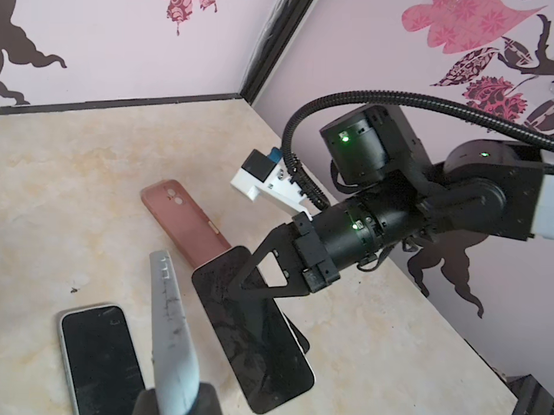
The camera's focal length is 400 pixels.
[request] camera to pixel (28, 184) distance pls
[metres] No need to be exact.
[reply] 0.45 metres
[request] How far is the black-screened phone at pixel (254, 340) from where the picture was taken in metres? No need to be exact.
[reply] 0.43 metres
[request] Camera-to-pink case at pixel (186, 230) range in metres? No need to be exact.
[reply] 0.57 metres
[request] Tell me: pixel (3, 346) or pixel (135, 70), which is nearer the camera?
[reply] pixel (3, 346)
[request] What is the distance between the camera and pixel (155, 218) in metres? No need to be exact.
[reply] 0.55 metres
